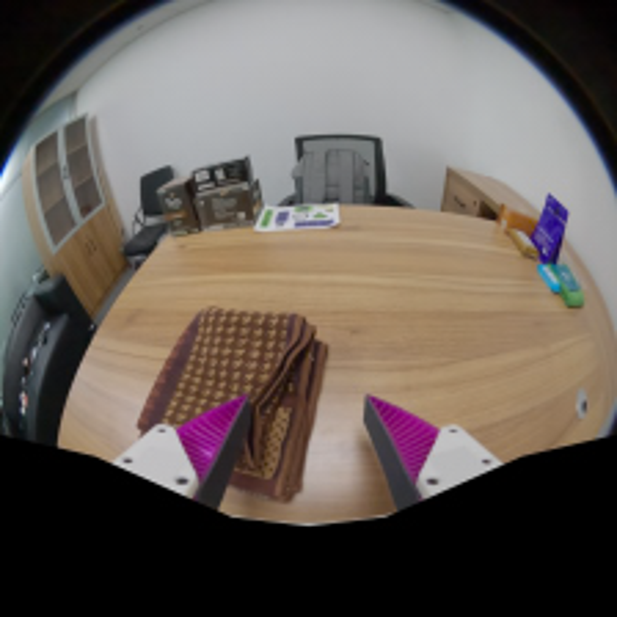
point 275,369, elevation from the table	1.7 inches
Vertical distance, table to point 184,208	3.0 inches
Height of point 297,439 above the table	0.7 inches
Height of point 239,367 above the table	1.6 inches
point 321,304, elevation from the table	0.0 inches
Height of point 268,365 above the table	1.6 inches
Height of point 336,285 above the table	0.0 inches
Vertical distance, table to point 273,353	1.6 inches
